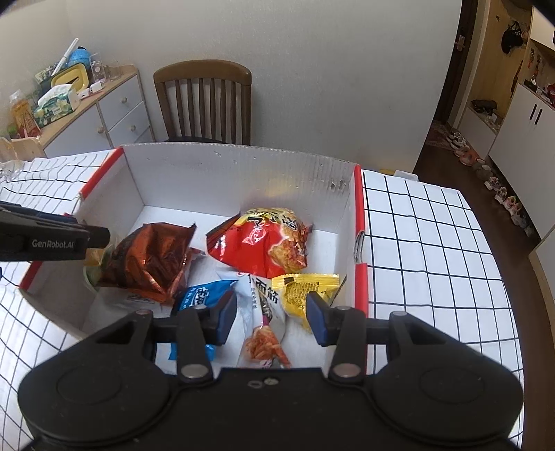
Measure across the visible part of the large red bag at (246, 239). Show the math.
True span ~ 9.5 cm
Edges: (207, 235), (306, 247)
Span in pixels = sqrt((306 - 207)**2 + (247 - 235)**2) = 100 px
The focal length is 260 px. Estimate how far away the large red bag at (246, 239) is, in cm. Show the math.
Distance = focal length * true span / span in pixels = 260 * 9.5 / 100 = 24.7 cm
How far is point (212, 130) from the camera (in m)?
1.015
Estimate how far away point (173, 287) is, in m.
0.217
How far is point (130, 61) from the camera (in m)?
0.786
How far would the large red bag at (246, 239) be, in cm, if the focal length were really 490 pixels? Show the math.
Distance = focal length * true span / span in pixels = 490 * 9.5 / 100 = 46.5 cm
